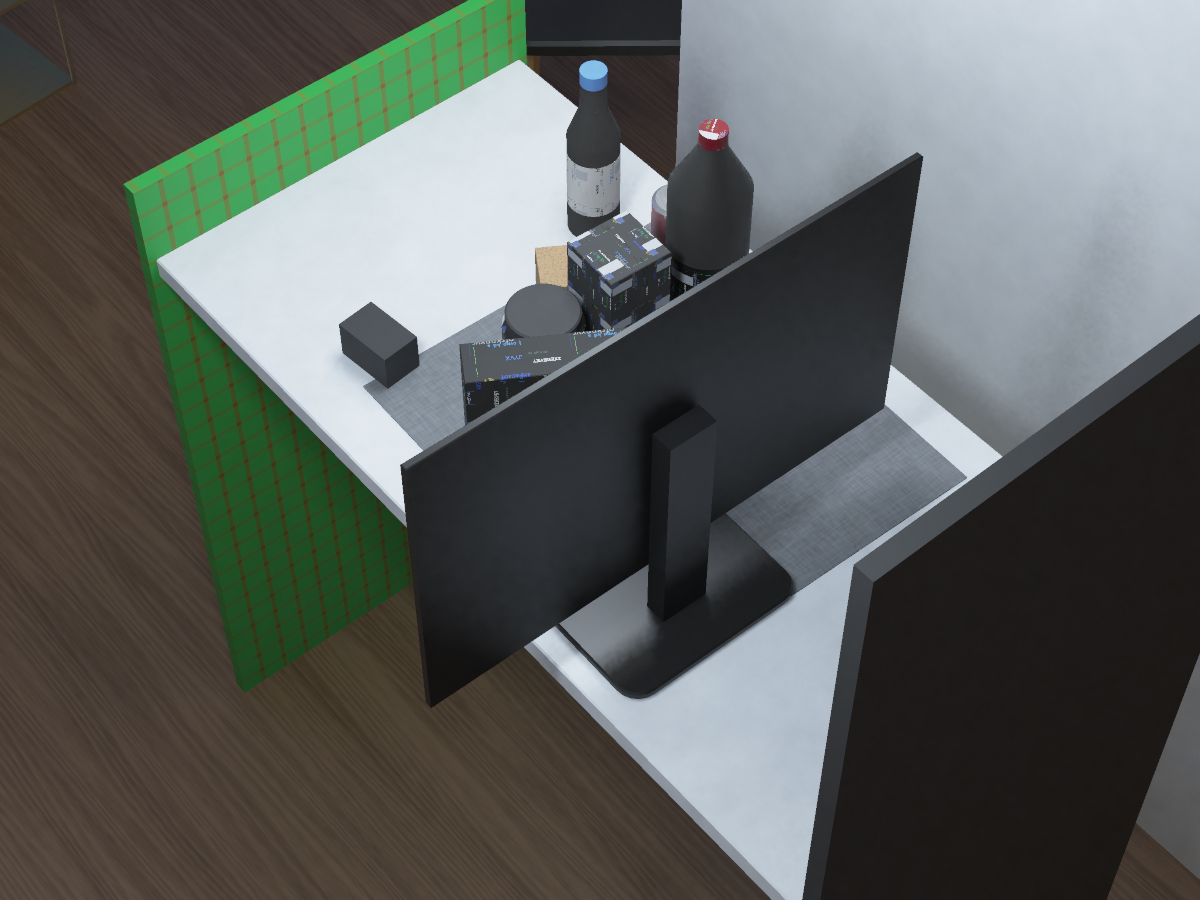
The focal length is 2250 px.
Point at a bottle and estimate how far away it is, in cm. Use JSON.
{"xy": [592, 154], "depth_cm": 245.0}
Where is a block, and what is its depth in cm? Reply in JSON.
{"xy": [379, 344], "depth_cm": 239.3}
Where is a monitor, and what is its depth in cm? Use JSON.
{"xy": [658, 460], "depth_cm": 203.4}
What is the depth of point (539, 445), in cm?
190.5
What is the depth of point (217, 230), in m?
2.566
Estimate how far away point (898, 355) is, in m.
2.962
